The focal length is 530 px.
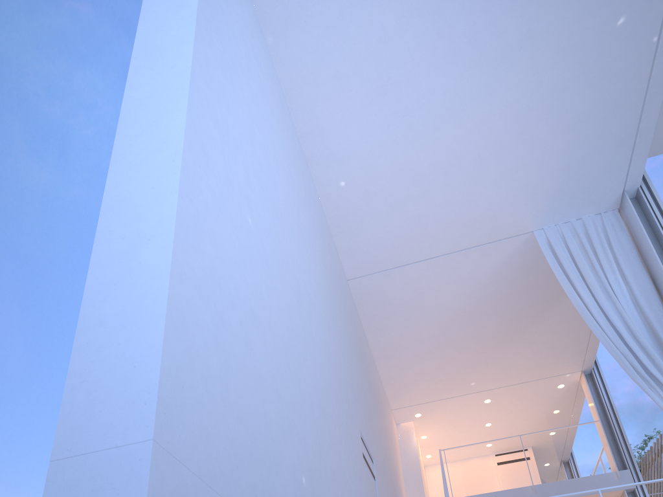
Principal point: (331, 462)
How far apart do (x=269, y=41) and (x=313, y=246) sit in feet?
2.90

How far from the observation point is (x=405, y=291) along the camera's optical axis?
12.4ft

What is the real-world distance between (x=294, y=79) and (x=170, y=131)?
5.53 ft

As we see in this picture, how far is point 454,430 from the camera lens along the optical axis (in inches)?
219

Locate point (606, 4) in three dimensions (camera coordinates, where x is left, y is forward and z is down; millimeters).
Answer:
(-1210, 2345, -2019)

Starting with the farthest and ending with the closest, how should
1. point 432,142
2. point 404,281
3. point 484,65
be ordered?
1. point 404,281
2. point 432,142
3. point 484,65

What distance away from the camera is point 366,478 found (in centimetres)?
289

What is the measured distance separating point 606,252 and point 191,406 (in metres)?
3.11

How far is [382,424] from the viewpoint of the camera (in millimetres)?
4112

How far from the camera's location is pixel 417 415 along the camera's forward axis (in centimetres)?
526

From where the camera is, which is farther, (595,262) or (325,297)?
(595,262)

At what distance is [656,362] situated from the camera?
2.76 m

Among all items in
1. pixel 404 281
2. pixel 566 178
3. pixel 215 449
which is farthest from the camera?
pixel 404 281

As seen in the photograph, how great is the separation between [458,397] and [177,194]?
4188 millimetres

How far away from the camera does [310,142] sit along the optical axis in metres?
2.80

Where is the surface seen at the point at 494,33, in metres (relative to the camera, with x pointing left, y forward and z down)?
(-0.74, 2.42, -1.95)

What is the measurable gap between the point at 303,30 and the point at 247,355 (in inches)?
75.9

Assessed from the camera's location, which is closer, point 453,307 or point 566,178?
point 566,178

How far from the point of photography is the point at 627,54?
2.53 m

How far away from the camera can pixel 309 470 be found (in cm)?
173

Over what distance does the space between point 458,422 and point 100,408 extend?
191 inches

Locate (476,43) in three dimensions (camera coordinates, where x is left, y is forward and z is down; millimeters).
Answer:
(-664, 2446, -1924)

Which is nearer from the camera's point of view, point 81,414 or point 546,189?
point 81,414
